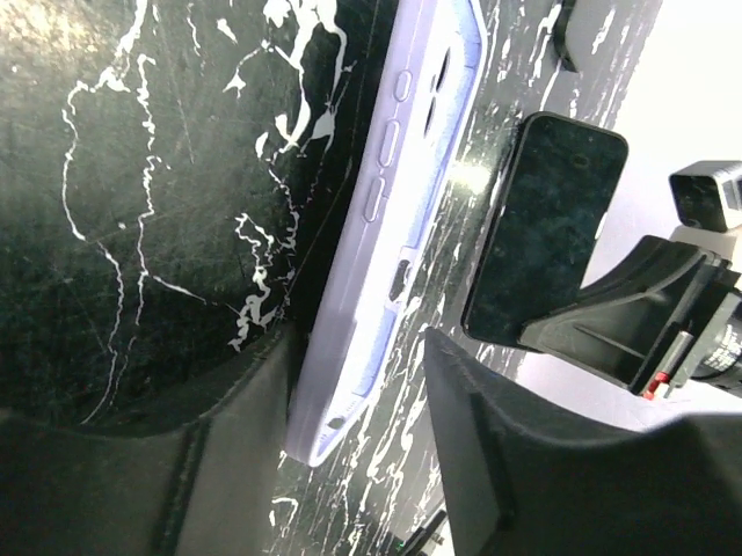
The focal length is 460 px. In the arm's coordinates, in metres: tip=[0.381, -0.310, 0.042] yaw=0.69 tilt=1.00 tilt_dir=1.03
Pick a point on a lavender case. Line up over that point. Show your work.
Lavender case: pixel (434, 64)
Where the gripper would land: (309, 314)
Error right in the picture ≈ 0.026 m
Error up in the picture ≈ 0.080 m
Picture right, in the arm's axes = (cos(yaw), sin(yaw)) = (cos(0.69), sin(0.69)) = (0.771, 0.637)
Picture up, in the arm's axes = (-sin(yaw), cos(yaw)) = (-0.637, 0.771)
Move = error right × picture right + error up × picture up = 0.026 × (0.771, 0.637) + 0.080 × (-0.637, 0.771) = (-0.031, 0.078) m
New position = tip + move = (0.381, -0.310) + (-0.031, 0.078) = (0.350, -0.232) m
Distance to move = √((-0.031)² + 0.078²) = 0.084 m
Lined up already (within 0.02 m)? 0.084 ≥ 0.02, so no
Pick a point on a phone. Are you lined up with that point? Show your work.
Phone: pixel (568, 161)
Where the gripper would land: (309, 314)
Error right in the picture ≈ 0.197 m
Error up in the picture ≈ 0.008 m
Picture right, in the arm's axes = (cos(yaw), sin(yaw)) = (cos(0.69), sin(0.69)) = (0.771, 0.637)
Picture up, in the arm's axes = (-sin(yaw), cos(yaw)) = (-0.637, 0.771)
Move = error right × picture right + error up × picture up = 0.197 × (0.771, 0.637) + 0.008 × (-0.637, 0.771) = (0.147, 0.132) m
New position = tip + move = (0.381, -0.310) + (0.147, 0.132) = (0.528, -0.178) m
Distance to move = √(0.147² + 0.132²) = 0.198 m
Lined up (within 0.02 m)? 0.198 ≥ 0.02, so no
